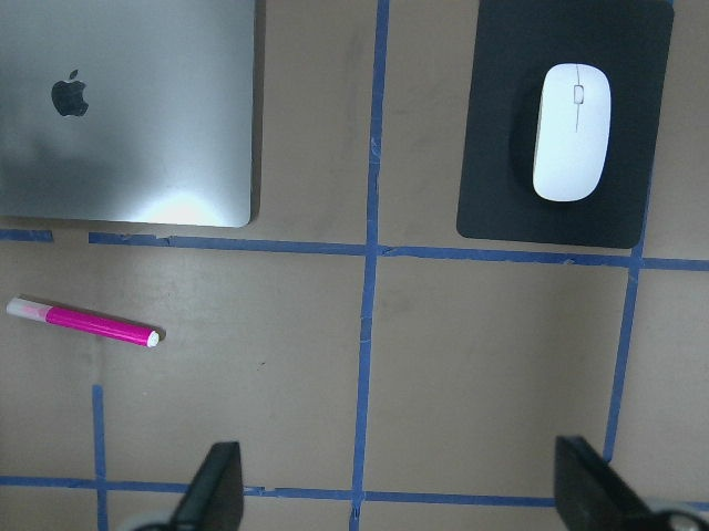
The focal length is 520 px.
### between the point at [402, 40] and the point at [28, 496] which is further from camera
The point at [28, 496] is the farther one.

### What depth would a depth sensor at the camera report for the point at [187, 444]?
0.489 m or so.

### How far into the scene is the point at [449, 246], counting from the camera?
Roughly 0.459 m.

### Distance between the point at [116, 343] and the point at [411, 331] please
My estimate is 0.271 m.

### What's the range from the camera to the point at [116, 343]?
0.473 m or so.

